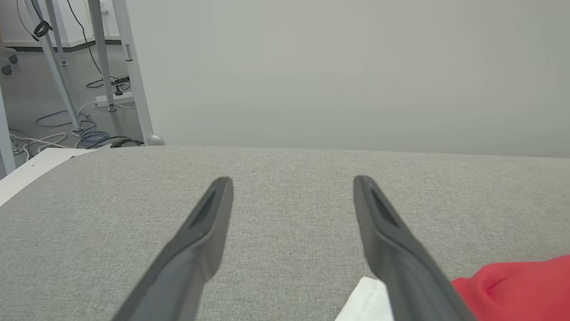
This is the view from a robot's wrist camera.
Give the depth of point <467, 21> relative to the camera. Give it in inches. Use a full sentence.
The depth of point <467, 21> is 21.8 in.
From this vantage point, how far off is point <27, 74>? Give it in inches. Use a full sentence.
In camera coordinates, point <27, 74> has a depth of 82.9 in.
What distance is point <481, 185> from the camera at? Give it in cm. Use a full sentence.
From where the picture was taken, point <481, 185> is about 37.9 cm away.
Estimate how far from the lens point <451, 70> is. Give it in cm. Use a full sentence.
Point <451, 70> appears at a camera distance of 60.3 cm.
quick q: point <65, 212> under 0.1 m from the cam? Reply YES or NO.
NO
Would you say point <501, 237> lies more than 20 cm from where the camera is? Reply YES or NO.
YES
